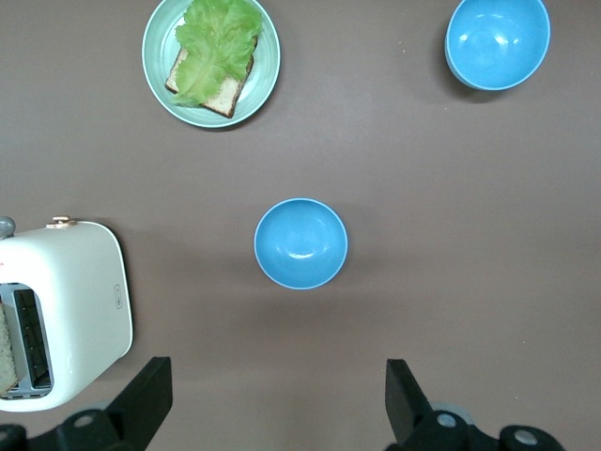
distance camera to pixel (x=50, y=385) - 459 mm.
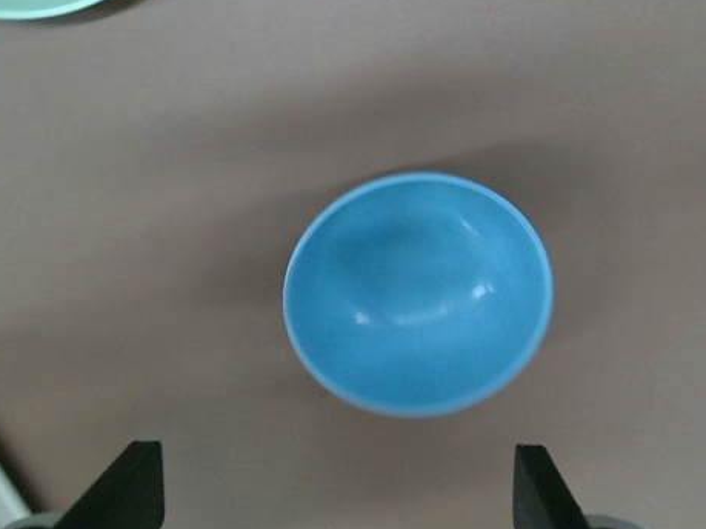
distance camera to pixel (x=456, y=297) - 338 mm.
